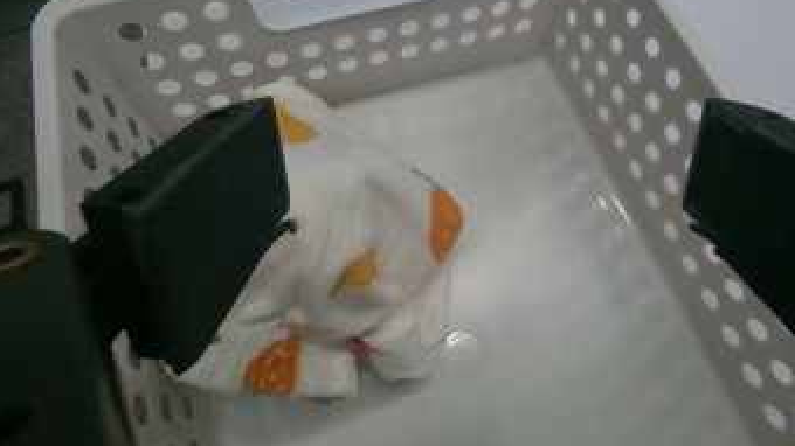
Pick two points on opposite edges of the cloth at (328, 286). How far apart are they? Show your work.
True size ≈ 8.7 cm
Endpoints: (299, 396), (369, 139)
Apparent size = √((369 - 299)² + (396 - 139)²) = 266 px
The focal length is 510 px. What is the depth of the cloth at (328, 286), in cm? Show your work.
Distance = focal length × true size / apparent size = 510 × 8.7 / 266 = 16.7 cm
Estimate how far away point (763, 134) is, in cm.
8.0
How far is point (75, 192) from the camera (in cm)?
14.4
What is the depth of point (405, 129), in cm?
24.6
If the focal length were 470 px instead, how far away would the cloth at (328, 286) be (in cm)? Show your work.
Distance = focal length × true size / apparent size = 470 × 8.7 / 266 = 15.4 cm
